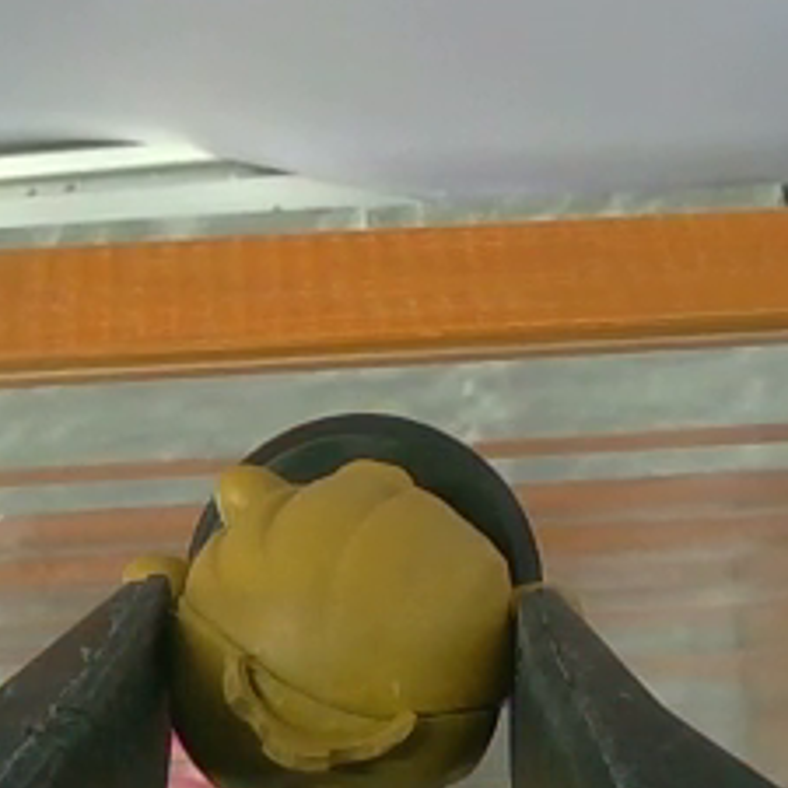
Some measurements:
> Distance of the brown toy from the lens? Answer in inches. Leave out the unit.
5.0
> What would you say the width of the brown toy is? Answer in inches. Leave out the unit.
1.4
